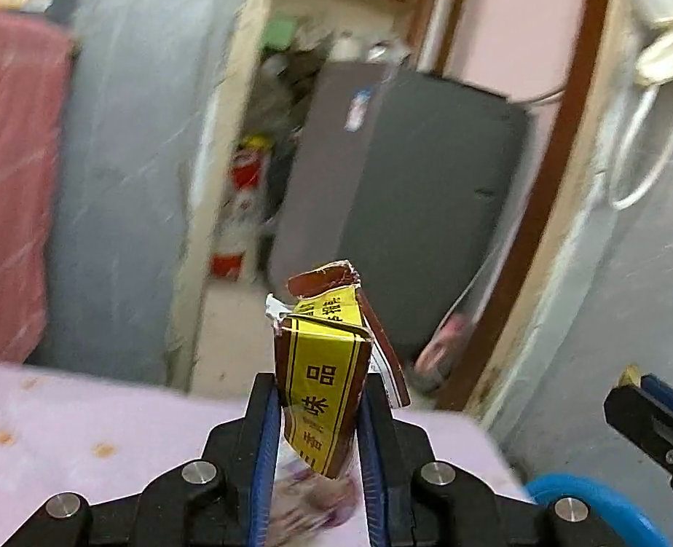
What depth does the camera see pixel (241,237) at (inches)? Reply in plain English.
Looking through the camera, pixel (241,237) is about 62.6 in away.
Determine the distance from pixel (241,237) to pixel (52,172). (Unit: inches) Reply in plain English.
The distance separating pixel (241,237) and pixel (52,172) is roughly 44.1 in.
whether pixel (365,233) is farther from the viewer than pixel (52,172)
Yep.
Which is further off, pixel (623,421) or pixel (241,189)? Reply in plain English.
Of the two, pixel (623,421) and pixel (241,189), the farther is pixel (241,189).
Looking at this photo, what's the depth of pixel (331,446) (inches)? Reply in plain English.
In this image, the depth of pixel (331,446) is roughly 4.4 in.
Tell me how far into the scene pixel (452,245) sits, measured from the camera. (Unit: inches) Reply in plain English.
The camera is separated from pixel (452,245) by 49.0 in.
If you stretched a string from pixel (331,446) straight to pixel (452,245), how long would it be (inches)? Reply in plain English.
The Euclidean distance from pixel (331,446) to pixel (452,245) measures 46.8 in.
